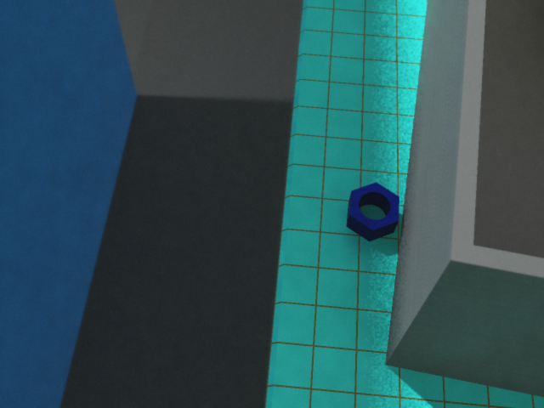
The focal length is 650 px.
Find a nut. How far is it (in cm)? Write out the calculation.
Pixel: (378, 200)
Endpoints: (370, 241), (375, 182)
Size in pixels = sqrt((375 - 370)^2 + (241 - 182)^2) = 59 px
Real size ≈ 2.0 cm
Distance from the camera = focal length * real size / size in pixels = 650 * 2.0 / 59 = 22.0 cm
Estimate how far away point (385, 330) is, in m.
0.201
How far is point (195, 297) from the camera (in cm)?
107.4
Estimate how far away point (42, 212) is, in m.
0.839
